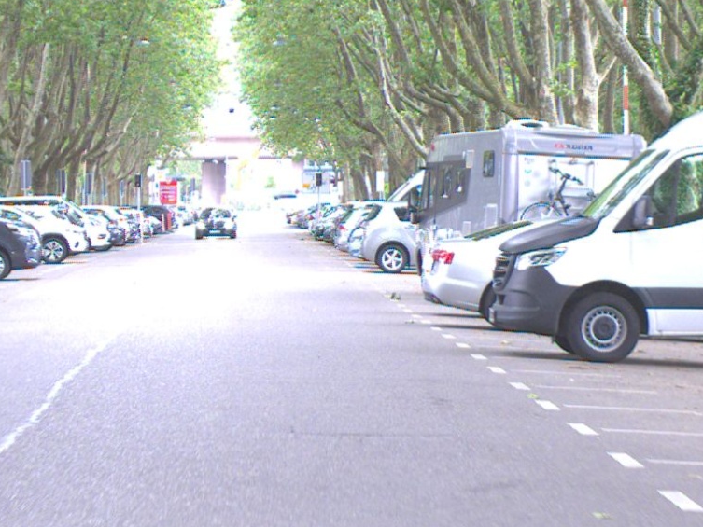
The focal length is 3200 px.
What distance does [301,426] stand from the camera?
67.0 ft

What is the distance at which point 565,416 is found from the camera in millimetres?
21992

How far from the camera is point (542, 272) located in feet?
103

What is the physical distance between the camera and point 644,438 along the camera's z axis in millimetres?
20085

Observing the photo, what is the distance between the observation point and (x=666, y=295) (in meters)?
31.3

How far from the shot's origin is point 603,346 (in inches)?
1227

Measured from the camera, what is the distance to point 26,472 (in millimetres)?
17139
